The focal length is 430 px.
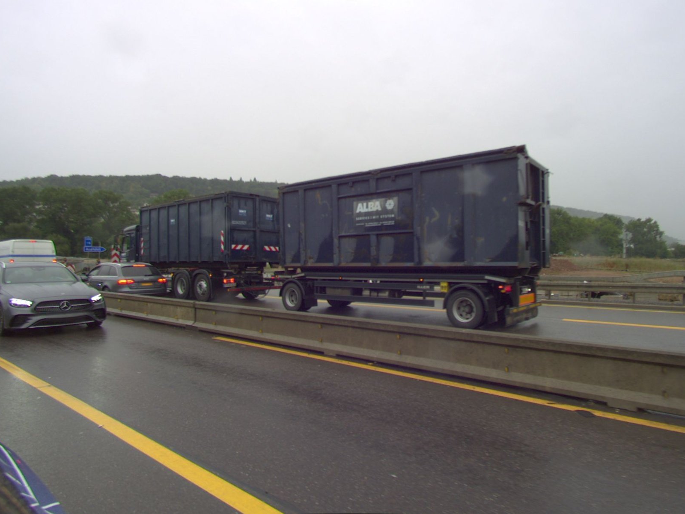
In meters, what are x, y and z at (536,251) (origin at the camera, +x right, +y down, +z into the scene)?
(3.78, -0.10, 8.21)

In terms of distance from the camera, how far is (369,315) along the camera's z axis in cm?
1125

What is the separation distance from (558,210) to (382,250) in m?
4.08

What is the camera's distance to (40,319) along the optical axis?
370 inches

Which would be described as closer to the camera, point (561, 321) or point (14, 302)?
point (561, 321)

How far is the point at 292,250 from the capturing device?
1574cm

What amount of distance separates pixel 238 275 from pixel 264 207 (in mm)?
2415

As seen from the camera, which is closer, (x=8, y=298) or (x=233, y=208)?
(x=8, y=298)

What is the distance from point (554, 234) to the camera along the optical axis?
797 cm

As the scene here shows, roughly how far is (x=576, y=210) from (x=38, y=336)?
35.5 ft

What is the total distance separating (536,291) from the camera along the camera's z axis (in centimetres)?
820

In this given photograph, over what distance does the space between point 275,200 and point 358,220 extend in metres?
5.28

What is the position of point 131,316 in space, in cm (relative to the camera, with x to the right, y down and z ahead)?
(-536, 146, 1102)

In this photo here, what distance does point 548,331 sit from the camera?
8.01 metres

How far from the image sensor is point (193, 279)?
1585 centimetres

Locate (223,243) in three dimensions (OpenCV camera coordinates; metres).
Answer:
(-4.08, -0.44, 14.77)

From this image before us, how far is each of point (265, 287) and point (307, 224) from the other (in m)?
3.78

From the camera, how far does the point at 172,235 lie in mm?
16988

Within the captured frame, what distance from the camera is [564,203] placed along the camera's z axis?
832 cm

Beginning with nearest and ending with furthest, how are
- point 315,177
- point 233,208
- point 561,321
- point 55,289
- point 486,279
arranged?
point 561,321, point 486,279, point 55,289, point 315,177, point 233,208

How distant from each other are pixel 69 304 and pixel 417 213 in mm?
8186

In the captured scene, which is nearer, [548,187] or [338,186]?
[548,187]

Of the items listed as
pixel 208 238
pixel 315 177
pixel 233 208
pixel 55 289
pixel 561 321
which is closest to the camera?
pixel 561 321
